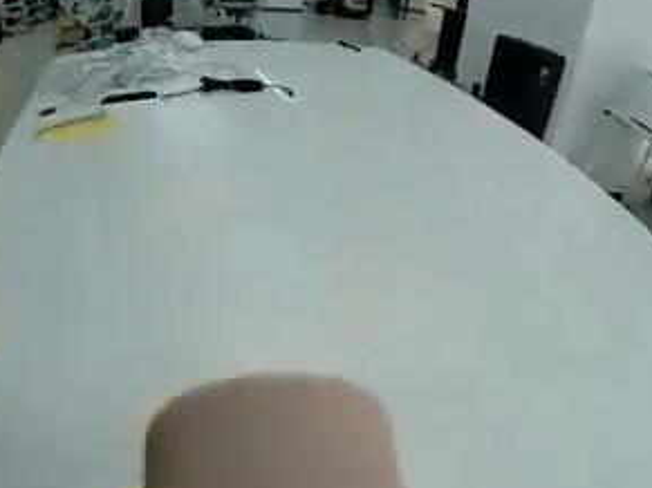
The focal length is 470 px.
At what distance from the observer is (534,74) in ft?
7.678

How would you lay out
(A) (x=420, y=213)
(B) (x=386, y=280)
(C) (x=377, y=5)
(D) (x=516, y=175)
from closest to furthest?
(B) (x=386, y=280) < (A) (x=420, y=213) < (D) (x=516, y=175) < (C) (x=377, y=5)

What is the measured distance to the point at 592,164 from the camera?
8.851 feet

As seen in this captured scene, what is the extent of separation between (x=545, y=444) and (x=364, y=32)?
19.302 feet

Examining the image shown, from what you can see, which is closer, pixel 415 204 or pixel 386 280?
pixel 386 280

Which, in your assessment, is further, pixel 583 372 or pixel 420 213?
pixel 420 213

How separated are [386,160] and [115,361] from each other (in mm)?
570

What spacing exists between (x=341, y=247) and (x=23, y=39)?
7.547 m

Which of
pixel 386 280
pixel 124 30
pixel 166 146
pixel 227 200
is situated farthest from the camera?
pixel 124 30

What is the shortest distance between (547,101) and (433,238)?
7.579 feet

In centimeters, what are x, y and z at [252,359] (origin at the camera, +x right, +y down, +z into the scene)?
(-6.4, 10.0, 39.9)

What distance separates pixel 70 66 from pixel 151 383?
3.974 ft

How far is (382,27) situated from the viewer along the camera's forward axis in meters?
5.837

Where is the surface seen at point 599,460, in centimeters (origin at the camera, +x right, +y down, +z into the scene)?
(26.9, 18.5, 36.2)

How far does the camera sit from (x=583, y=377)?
1.474ft

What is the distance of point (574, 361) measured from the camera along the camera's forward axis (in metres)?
0.468

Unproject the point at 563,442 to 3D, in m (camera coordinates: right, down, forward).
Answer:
(0.228, 0.170, 0.374)

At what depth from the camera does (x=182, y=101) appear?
93.2 centimetres

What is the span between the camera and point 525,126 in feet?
8.194

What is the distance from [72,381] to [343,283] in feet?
0.952

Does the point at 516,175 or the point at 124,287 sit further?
the point at 516,175

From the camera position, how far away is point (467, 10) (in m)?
3.172

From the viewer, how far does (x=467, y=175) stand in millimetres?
813
